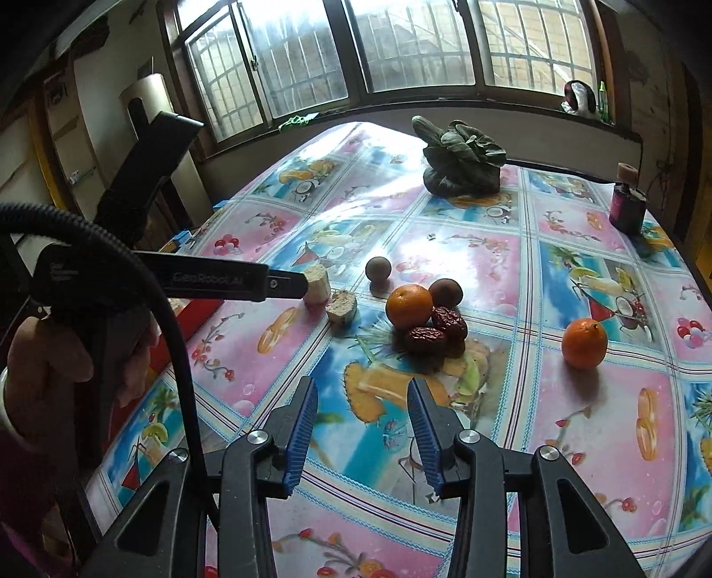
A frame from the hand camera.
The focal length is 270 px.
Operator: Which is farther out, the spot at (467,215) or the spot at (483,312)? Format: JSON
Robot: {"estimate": "spot at (467,215)"}
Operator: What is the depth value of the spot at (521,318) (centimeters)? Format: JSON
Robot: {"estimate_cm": 18.2}
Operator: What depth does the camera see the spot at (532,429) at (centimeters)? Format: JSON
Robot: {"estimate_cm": 12.6}
